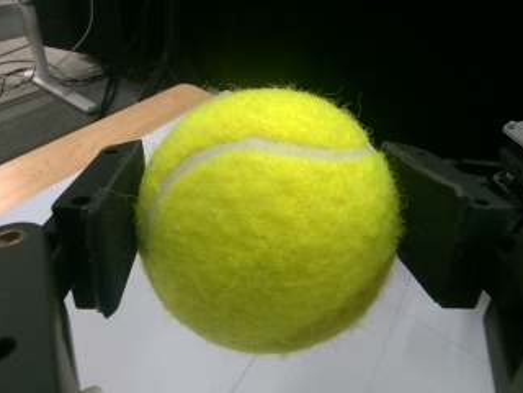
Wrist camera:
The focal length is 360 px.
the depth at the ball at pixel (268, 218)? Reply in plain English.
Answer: In camera coordinates, the ball at pixel (268, 218) has a depth of 7.5 centimetres.
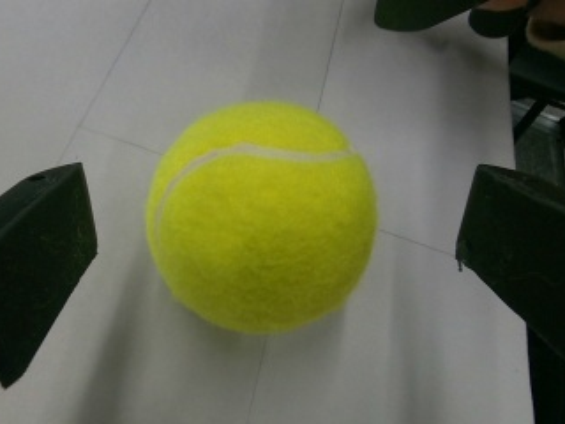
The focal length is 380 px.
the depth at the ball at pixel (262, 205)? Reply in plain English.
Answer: In camera coordinates, the ball at pixel (262, 205) has a depth of 8.4 centimetres.
